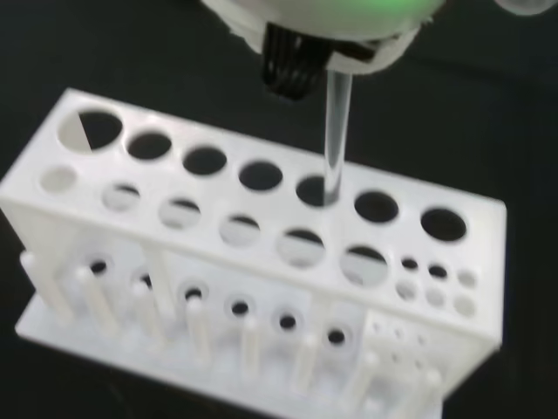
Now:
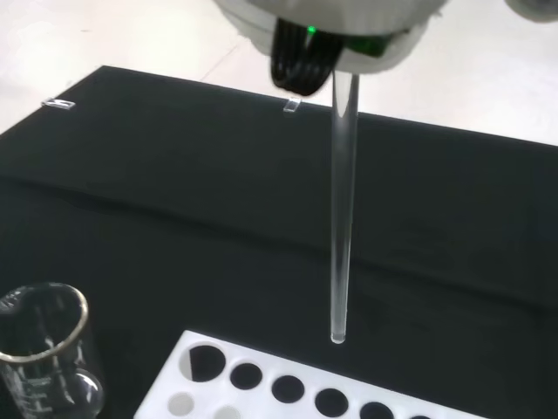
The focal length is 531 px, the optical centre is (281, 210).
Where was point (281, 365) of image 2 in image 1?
[198, 132]
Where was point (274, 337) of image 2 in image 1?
[206, 120]
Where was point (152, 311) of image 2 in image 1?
[51, 90]
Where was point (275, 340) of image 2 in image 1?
[209, 123]
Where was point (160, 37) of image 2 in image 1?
out of view
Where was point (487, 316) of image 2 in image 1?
[466, 94]
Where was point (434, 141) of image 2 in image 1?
out of view
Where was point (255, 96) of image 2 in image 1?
out of view
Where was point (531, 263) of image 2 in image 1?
[523, 34]
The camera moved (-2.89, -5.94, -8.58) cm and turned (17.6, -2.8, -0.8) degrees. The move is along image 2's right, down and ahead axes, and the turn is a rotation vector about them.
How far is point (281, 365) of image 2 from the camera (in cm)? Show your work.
Same point in image 1: (198, 132)
Lens distortion: small
With the camera's turn undone = (198, 132) rotated by (-17.6, 2.8, 0.8) degrees = (224, 295)
Disparity in y = 295 - 365 = -70 px
Pixels from centre = 295 - 210 = 85 px
Depth = (focal length × move down - pixels from centre × move ahead) / disparity = (531 × (-5.94) - 85 × (-8.58)) / (-70) = (-3154.14 - (-729.3)) / (-70) = -2424.84 / (-70) = 34.6 cm
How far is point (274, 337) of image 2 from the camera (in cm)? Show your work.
Same point in image 1: (206, 120)
Lens distortion: small
With the camera's turn undone = (206, 120) rotated by (-17.6, 2.8, 0.8) degrees = (233, 284)
Disparity in y = 284 - 337 = -53 px
Pixels from centre = 284 - 210 = 74 px
Depth = (focal length × move down - pixels from centre × move ahead) / disparity = (531 × (-5.94) - 74 × (-8.58)) / (-53) = (-3154.14 - (-634.92)) / (-53) = -2519.22 / (-53) = 47.5 cm
